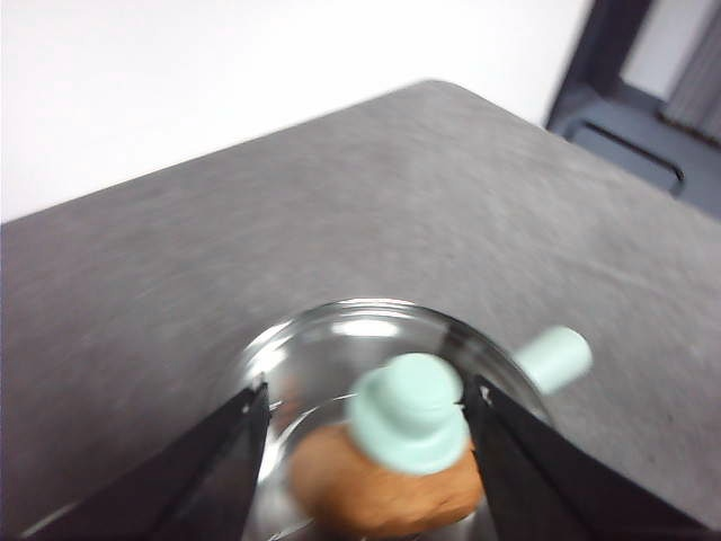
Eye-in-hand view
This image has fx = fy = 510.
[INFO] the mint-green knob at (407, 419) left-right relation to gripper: right
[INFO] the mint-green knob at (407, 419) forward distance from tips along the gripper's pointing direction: 5.6 cm
